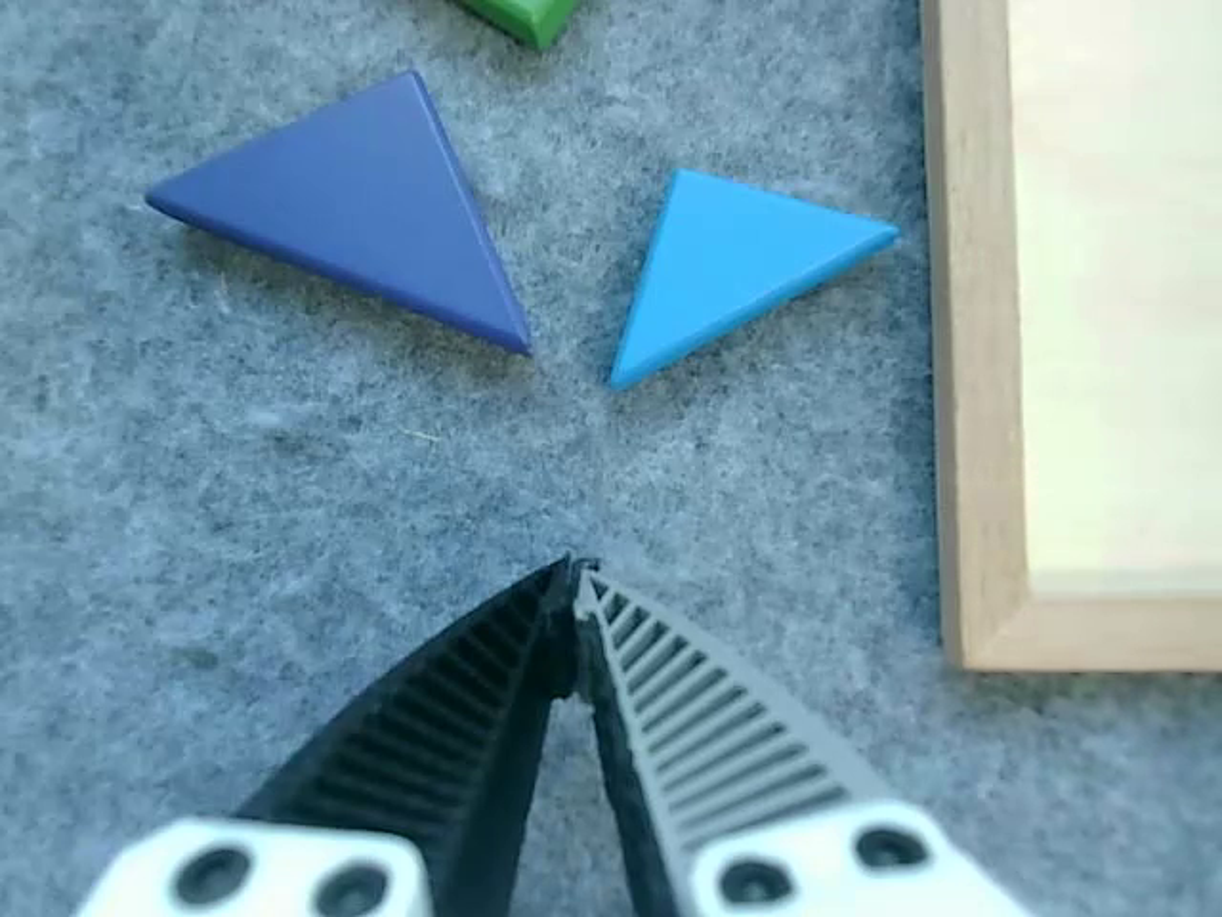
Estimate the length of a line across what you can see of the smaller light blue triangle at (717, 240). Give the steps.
True size: about 2.4 cm
Edge pixels: (680, 170), (757, 315)
Size in the image = sqrt((757 - 680)^2 + (315 - 170)^2) = 164 px
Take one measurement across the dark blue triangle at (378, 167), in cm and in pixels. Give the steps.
True size: about 3.3 cm
Edge pixels: (336, 277), (415, 74)
Size in the image = sqrt((415 - 336)^2 + (277 - 74)^2) = 218 px
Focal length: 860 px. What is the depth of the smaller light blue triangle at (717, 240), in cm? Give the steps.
Distance from the camera = focal length * true size / size in the image = 860 * 2.4 / 164 = 12.6 cm
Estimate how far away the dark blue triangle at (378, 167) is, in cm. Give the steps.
Distance from the camera = focal length * true size / size in the image = 860 * 3.3 / 218 = 13.0 cm
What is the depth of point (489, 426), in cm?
13.6
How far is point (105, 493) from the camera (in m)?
0.139
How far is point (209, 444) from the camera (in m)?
0.139
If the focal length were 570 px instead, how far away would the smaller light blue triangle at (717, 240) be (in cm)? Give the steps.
Distance from the camera = focal length * true size / size in the image = 570 * 2.4 / 164 = 8.3 cm
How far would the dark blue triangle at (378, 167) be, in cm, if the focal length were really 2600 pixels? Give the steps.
Distance from the camera = focal length * true size / size in the image = 2600 * 3.3 / 218 = 39.4 cm
